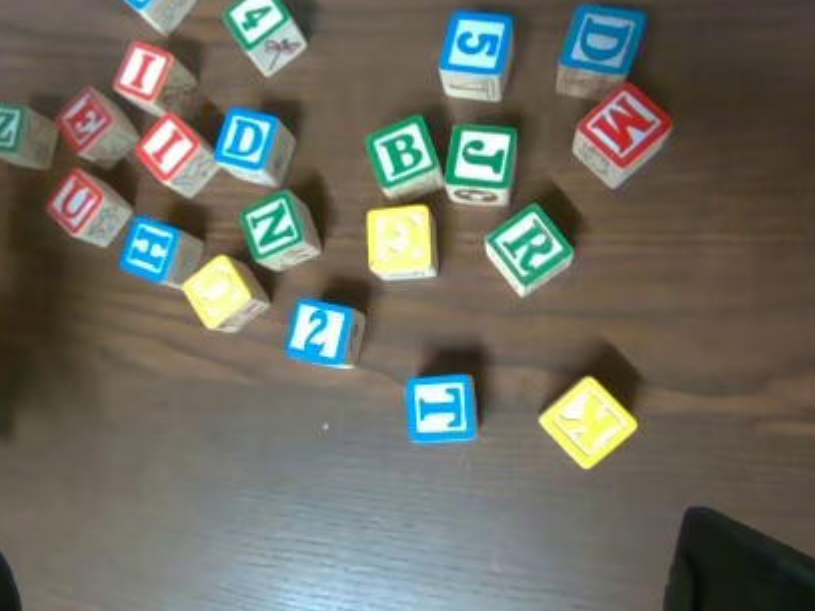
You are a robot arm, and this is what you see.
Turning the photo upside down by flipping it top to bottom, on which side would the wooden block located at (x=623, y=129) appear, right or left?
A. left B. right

B. right

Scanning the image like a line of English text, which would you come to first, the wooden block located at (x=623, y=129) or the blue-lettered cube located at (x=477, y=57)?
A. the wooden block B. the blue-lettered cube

B. the blue-lettered cube

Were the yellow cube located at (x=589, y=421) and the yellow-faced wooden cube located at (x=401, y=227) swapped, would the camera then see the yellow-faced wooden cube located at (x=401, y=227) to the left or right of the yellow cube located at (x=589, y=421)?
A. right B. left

A. right

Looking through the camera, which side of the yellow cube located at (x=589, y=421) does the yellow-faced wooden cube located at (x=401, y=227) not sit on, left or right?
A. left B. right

B. right

